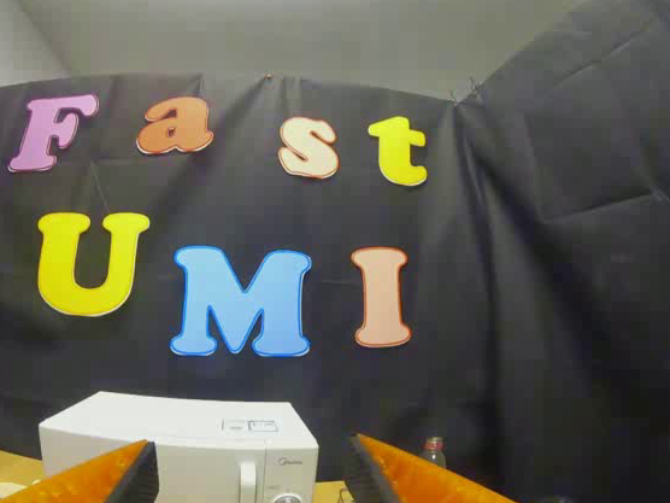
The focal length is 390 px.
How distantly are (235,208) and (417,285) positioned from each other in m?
0.535

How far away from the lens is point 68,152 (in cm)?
94.1

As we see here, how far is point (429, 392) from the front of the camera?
0.958 metres

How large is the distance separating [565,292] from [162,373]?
0.961m

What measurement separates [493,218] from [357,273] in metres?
0.411

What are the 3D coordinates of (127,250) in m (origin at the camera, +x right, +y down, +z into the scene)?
(-0.522, -0.012, 0.903)

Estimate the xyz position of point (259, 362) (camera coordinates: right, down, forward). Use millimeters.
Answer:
(-177, 308, 910)

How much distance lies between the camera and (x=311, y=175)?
1.086m

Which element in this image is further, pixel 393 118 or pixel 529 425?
pixel 393 118

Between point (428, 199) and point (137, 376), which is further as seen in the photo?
point (428, 199)

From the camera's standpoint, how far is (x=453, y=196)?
1109mm

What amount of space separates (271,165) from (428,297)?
58.8 centimetres

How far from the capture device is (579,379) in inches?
26.29

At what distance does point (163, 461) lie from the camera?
0.404 metres

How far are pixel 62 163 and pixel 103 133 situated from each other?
0.163m

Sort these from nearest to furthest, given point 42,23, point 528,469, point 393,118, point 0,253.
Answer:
1. point 528,469
2. point 0,253
3. point 393,118
4. point 42,23

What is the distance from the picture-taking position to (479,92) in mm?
1148

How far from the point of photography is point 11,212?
2.741 feet

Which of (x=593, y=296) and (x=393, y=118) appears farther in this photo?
(x=393, y=118)

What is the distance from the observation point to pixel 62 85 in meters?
0.999

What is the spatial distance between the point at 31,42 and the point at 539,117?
2700mm

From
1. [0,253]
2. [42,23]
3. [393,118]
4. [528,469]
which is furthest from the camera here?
[42,23]

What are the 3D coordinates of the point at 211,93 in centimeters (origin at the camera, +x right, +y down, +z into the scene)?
(-36.1, -58.3, 111.5)
